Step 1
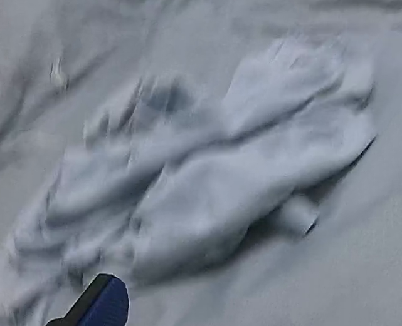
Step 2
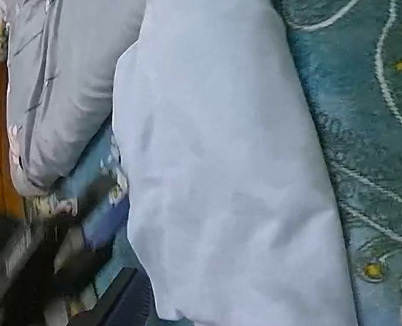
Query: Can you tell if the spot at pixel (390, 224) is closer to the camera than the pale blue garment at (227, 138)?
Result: Yes.
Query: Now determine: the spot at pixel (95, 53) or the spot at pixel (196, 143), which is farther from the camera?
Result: spot at pixel (95, 53)
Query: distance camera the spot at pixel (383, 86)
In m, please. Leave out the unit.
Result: 0.166
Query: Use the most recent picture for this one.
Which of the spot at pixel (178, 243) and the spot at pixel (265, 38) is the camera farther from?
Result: spot at pixel (178, 243)
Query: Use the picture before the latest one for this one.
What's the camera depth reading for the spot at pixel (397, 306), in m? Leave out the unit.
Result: 0.116
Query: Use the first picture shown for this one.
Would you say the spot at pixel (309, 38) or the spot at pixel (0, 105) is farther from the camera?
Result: spot at pixel (0, 105)
